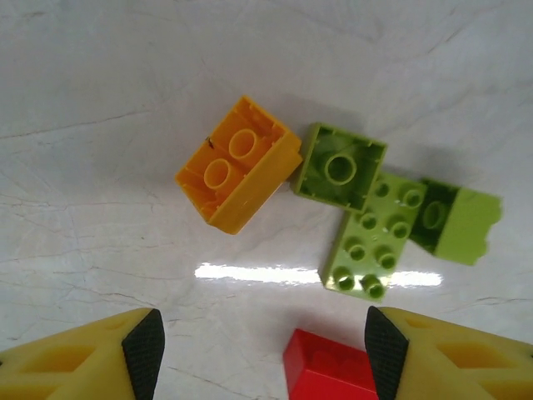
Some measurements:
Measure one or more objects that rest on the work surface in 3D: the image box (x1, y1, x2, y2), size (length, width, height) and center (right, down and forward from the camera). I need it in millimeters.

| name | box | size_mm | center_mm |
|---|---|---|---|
| orange toy brick | [176, 97, 302, 234] | [47, 34, 37] | [-12, -15, 140] |

